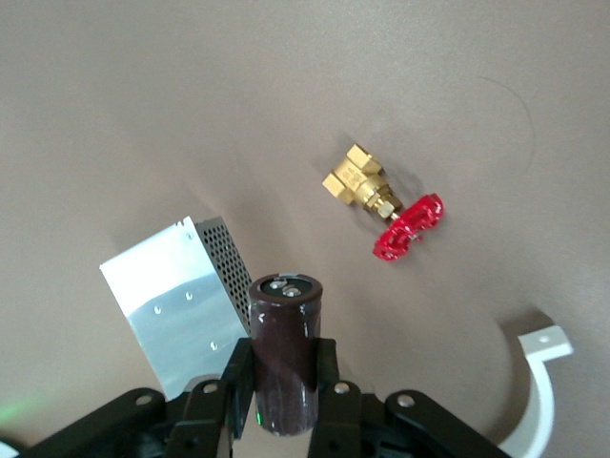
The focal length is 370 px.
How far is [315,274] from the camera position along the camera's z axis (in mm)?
282

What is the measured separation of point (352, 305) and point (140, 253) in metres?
0.164

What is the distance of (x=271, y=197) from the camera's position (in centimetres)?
28.0

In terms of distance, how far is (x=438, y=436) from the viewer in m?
0.094

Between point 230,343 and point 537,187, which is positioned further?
point 230,343

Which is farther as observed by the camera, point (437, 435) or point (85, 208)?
point (85, 208)

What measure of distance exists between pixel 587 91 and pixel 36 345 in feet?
1.711

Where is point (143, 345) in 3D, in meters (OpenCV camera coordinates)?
(-0.132, 0.091, 0.295)

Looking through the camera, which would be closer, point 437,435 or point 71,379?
point 437,435

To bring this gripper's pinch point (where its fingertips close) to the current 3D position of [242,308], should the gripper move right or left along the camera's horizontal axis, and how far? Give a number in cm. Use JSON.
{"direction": "left", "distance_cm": 3.8}

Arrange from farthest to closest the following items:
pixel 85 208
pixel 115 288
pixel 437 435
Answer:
pixel 85 208 > pixel 115 288 > pixel 437 435

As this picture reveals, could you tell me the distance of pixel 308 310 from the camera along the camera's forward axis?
14.6 cm

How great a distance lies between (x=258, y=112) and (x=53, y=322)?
11.99 inches

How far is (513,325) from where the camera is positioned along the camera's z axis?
248 mm

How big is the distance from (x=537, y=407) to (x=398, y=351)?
0.092 metres

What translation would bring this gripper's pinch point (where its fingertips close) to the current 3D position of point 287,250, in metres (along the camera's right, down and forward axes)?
(-0.006, -0.049, 0.121)

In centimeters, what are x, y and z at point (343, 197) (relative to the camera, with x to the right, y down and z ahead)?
(2.3, -2.4, 24.3)

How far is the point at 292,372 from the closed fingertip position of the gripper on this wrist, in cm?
1.6

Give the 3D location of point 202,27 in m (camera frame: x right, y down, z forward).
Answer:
(-0.077, -0.150, 0.268)

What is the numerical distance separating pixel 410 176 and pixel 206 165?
15.5cm

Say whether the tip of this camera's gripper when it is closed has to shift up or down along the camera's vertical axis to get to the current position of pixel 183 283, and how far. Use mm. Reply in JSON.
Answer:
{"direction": "up", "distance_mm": 25}

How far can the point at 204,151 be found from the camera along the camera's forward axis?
288mm

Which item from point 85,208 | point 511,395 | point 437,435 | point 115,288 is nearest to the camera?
point 437,435

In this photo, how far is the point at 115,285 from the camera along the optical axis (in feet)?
0.954

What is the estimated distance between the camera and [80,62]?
304mm

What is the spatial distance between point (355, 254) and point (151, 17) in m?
0.236

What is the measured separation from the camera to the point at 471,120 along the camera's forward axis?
231mm
